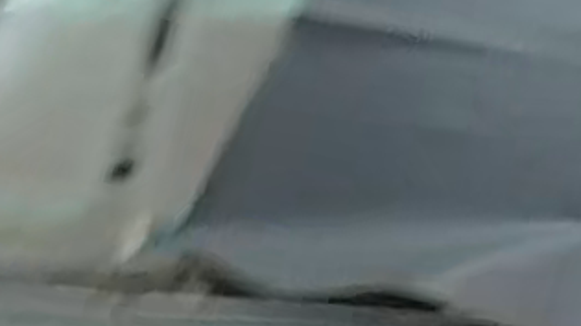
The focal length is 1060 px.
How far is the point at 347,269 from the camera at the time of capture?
938mm

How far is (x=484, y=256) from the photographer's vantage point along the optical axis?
0.95 meters

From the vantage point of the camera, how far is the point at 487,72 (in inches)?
47.25

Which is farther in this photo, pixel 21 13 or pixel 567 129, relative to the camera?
pixel 21 13

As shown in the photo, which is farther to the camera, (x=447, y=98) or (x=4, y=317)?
(x=447, y=98)

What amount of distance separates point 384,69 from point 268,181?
0.23 metres

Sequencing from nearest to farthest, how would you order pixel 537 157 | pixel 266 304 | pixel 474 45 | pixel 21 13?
pixel 266 304
pixel 537 157
pixel 474 45
pixel 21 13

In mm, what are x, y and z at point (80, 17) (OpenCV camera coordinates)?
(-270, -187, 1362)

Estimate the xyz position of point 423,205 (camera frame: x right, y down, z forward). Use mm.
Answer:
(129, 41, 1025)

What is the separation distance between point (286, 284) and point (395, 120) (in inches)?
10.25

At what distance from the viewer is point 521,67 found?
1.22 meters

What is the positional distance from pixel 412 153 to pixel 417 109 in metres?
0.07

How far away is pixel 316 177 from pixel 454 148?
0.490ft

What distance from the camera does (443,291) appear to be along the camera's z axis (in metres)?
0.91

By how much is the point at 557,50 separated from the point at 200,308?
560 millimetres

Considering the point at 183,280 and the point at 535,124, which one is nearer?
the point at 183,280

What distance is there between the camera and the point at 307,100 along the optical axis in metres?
1.13

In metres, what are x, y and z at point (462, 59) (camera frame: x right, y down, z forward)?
(0.197, -0.118, 1.215)

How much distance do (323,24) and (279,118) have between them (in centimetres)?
17.2

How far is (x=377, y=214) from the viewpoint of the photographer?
3.316 ft

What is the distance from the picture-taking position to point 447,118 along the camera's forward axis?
44.10 inches

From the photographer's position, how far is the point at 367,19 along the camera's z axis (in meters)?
1.26

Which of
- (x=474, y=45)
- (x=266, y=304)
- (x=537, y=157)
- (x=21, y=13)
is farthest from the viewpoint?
(x=21, y=13)
